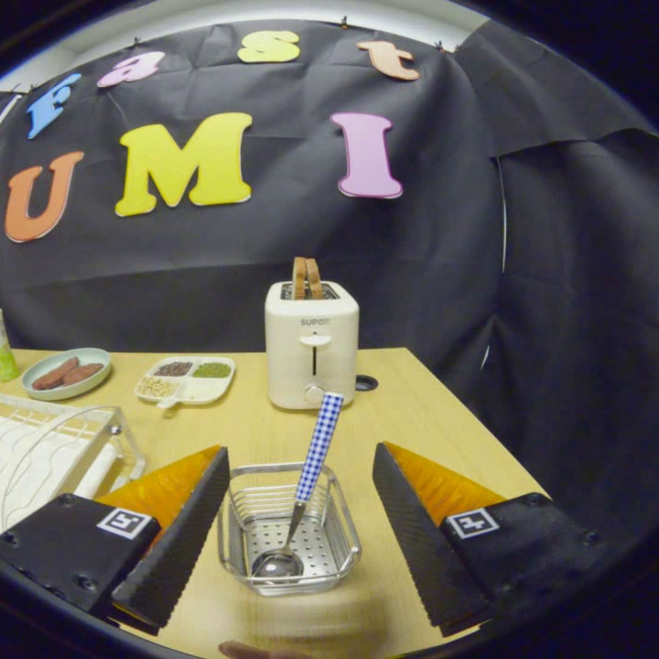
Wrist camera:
**Question:** If you faced the camera, which of your ears, right or left, would be farther from the plate at <197, 390>?
**Answer:** left

**Question:** What sign is the plate at <197, 390>'s horizontal offset from centre if rightward counts as positive, negative or positive?
**Answer:** negative

